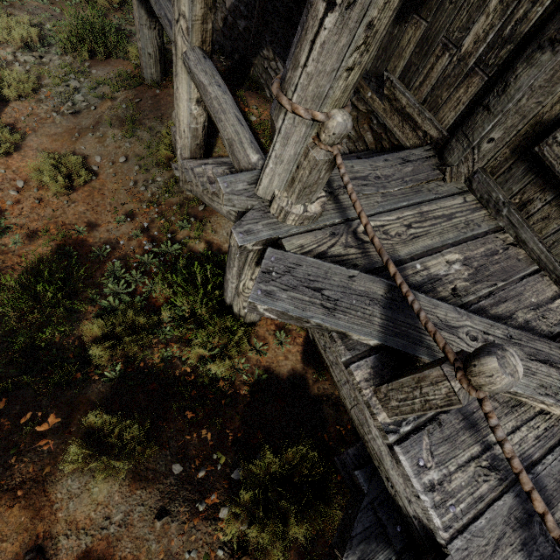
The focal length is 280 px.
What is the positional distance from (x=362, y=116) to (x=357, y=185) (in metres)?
2.00

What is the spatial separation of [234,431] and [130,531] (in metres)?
1.22

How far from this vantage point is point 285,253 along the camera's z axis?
6.82 ft

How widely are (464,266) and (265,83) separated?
5536 millimetres

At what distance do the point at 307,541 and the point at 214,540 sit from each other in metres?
0.88

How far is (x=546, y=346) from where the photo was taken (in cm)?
210

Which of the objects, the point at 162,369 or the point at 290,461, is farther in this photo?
the point at 162,369

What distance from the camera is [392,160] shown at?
2932 mm

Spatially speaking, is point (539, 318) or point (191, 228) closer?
point (539, 318)

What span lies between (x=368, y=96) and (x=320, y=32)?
2806mm

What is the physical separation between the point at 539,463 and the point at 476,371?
4.17 feet

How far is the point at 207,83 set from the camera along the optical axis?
9.35 feet

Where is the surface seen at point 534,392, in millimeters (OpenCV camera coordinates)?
(1729, 765, 1904)

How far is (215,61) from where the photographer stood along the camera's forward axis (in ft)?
20.5

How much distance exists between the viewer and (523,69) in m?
2.33

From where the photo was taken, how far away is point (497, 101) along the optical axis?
252 centimetres

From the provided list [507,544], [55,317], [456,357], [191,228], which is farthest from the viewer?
[191,228]

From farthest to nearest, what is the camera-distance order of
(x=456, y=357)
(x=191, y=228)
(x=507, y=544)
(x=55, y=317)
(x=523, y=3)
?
1. (x=191, y=228)
2. (x=55, y=317)
3. (x=523, y=3)
4. (x=507, y=544)
5. (x=456, y=357)

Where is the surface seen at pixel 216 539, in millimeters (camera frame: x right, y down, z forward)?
(-579, 2369, 2557)

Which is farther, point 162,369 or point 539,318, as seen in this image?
point 162,369

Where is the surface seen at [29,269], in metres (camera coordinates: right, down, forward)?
(-3.35, -0.13, 3.74)

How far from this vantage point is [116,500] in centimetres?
251

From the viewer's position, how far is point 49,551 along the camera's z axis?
2.23 m
